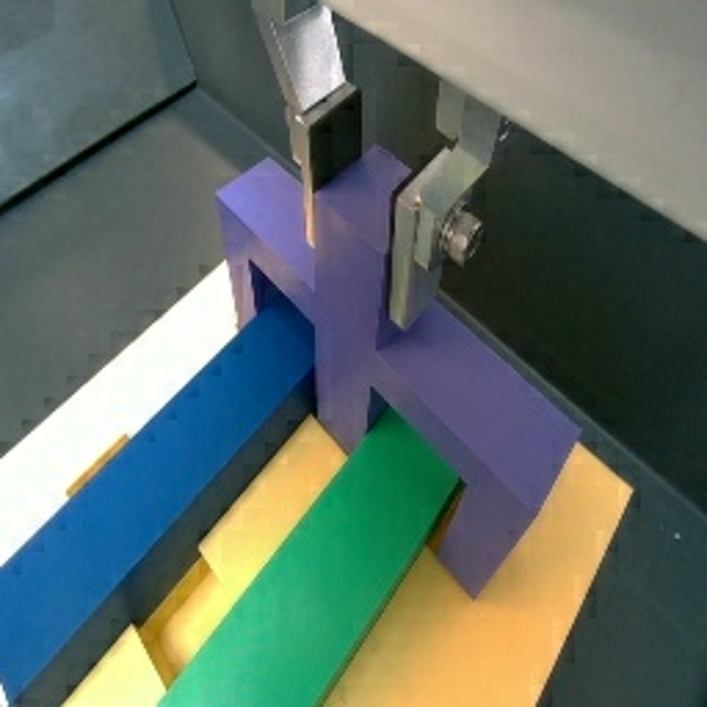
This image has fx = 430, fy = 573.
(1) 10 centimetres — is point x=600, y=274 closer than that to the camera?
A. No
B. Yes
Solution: A.
